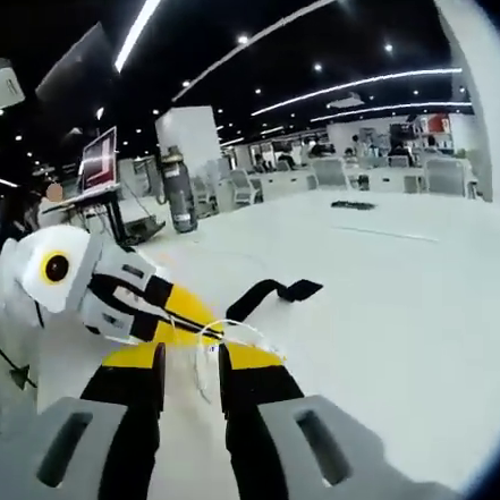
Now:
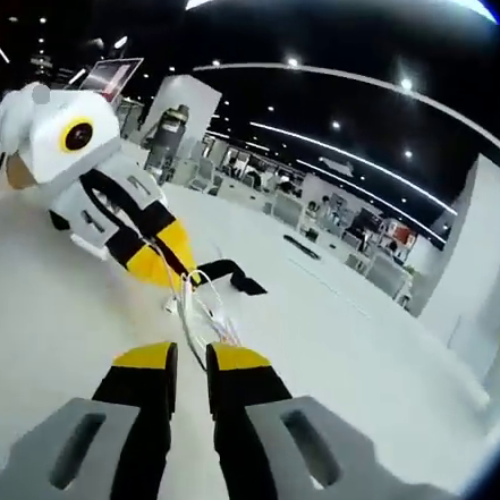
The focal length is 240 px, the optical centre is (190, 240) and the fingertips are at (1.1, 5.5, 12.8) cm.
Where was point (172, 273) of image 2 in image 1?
[191, 334]
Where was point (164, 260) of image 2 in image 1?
[177, 327]
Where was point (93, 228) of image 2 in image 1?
[116, 324]
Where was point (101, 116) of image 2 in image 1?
[65, 242]
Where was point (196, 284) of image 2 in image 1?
[220, 332]
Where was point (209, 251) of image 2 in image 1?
[255, 272]
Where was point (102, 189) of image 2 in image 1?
[110, 287]
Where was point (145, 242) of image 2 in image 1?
[163, 314]
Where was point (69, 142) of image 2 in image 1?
[52, 276]
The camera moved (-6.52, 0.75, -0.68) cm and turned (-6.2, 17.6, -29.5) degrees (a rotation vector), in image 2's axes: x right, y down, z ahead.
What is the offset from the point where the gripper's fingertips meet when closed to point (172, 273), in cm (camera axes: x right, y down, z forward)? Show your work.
Same point in image 1: (191, 334)
Lens distortion: small
Without the rotation = (191, 334) rotated by (6.2, -17.6, 29.5) degrees = (77, 281)
Parallax in x = 77 - 172 = -95 px
Pixels from centre = 77 - 190 = -113 px
Depth = (focal length * move right - pixels from centre * move ahead) / parallax = (240 * (-6.52) - (-113) * (-0.68)) / (-95) = (-1564.8 - 76.84) / (-95) = -1641.64 / (-95) = 17.3 cm
Right of the camera = (x - centre x) * depth / focal length = (172 - 190) * 17.3 / 240 = -1.3 cm
Down from the camera = (y - centre y) * depth / focal length = (273 - 240) * 17.3 / 240 = 2.4 cm
Offset = (right, down, depth) - fingertips = (-1.3, 2.4, 17.3) - (1.1, 5.5, 12.8) = (-2.4, -3.1, 4.5) cm
Between the fingers? no
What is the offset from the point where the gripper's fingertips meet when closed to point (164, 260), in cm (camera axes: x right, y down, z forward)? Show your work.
Same point in image 1: (177, 327)
Lens distortion: small
Without the rotation = (177, 327) rotated by (6.2, -17.6, 29.5) degrees = (66, 268)
Parallax in x = 66 - 164 = -98 px
Pixels from centre = 66 - 190 = -124 px
Depth = (focal length * move right - pixels from centre * move ahead) / parallax = (240 * (-6.52) - (-124) * (-0.68)) / (-98) = (-1564.8 - 84.32) / (-98) = -1649.12 / (-98) = 16.8 cm
Right of the camera = (x - centre x) * depth / focal length = (164 - 190) * 16.8 / 240 = -1.8 cm
Down from the camera = (y - centre y) * depth / focal length = (260 - 240) * 16.8 / 240 = 1.4 cm
Offset = (right, down, depth) - fingertips = (-1.8, 1.4, 16.8) - (1.1, 5.5, 12.8) = (-2.9, -4.1, 4.0) cm
Between the fingers? no
